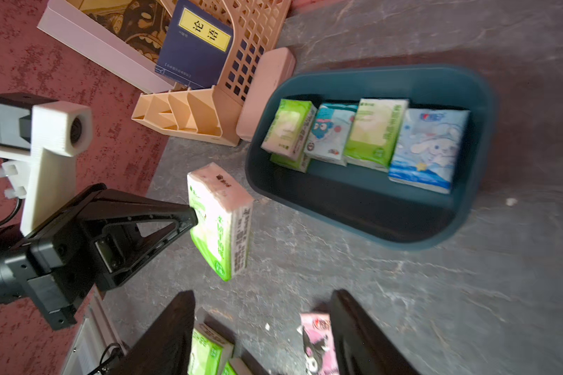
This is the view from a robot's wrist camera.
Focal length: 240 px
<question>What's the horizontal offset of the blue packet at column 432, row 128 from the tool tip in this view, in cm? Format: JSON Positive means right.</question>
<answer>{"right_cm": 17}</answer>
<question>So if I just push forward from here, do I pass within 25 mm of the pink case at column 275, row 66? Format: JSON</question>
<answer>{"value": false}</answer>
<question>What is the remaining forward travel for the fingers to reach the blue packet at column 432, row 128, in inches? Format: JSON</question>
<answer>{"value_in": 6}</answer>
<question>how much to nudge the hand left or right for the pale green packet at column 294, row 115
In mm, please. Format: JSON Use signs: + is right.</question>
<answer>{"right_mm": 45}</answer>
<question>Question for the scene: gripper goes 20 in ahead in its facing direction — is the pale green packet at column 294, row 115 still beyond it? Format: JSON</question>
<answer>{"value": false}</answer>
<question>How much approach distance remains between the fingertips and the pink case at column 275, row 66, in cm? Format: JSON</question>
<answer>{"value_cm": 39}</answer>
